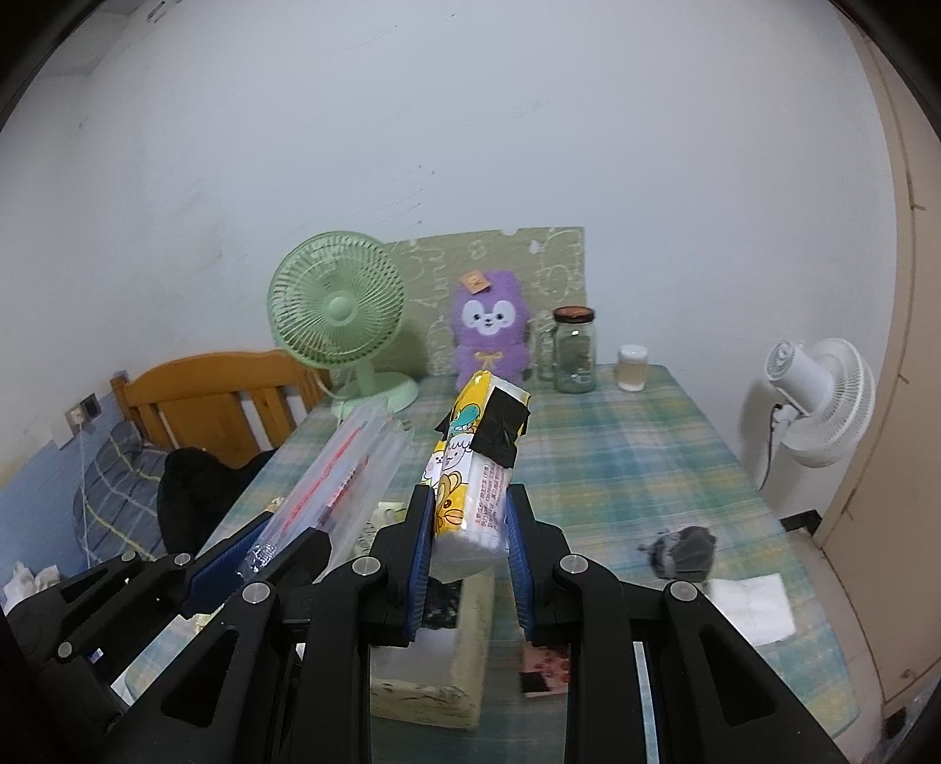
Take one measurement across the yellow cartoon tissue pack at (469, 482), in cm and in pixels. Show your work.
Physical size ~ 8.2 cm
Endpoints: (454, 580), (487, 371)
Size in the image = sqrt((487 - 454)**2 + (580 - 371)**2) = 212 px
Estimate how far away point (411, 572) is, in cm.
7.9
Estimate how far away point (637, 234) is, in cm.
57.7
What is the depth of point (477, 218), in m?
0.600
